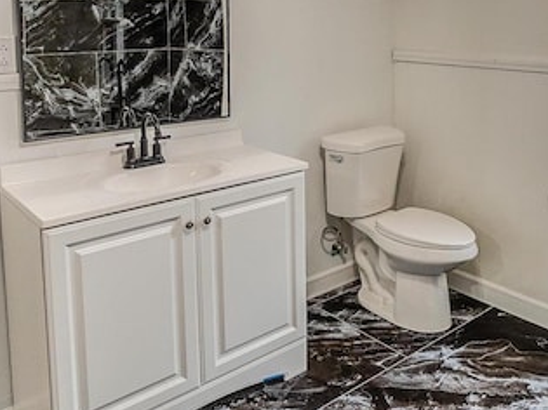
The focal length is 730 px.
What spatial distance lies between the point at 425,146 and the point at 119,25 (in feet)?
5.15

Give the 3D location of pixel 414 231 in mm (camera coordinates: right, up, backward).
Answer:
(589, -113, -2982)

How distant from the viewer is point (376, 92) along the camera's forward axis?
349 cm

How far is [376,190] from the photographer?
3.30 metres

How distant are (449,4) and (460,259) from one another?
3.77 feet

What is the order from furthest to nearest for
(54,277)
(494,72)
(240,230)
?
(494,72), (240,230), (54,277)

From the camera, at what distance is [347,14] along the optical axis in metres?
3.29

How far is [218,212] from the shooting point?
239 centimetres

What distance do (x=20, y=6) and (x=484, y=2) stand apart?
1.81 metres

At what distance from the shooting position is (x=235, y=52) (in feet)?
9.66

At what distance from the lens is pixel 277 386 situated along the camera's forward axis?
2.67 metres

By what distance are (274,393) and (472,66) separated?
5.33ft

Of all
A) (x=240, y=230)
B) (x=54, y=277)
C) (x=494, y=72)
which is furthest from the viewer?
(x=494, y=72)

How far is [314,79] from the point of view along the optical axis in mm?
3238

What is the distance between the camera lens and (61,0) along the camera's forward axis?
7.90ft

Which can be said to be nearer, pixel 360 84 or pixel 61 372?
pixel 61 372

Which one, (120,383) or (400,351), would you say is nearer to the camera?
(120,383)

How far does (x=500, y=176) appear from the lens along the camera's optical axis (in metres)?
3.09

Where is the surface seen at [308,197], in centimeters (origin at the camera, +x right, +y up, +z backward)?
(16, 4, -334)

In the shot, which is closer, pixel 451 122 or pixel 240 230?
pixel 240 230

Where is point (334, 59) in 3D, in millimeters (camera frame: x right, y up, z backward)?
(279, 657, -3288)

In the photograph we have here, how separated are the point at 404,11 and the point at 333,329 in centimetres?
153

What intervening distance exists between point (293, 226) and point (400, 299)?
2.38 feet
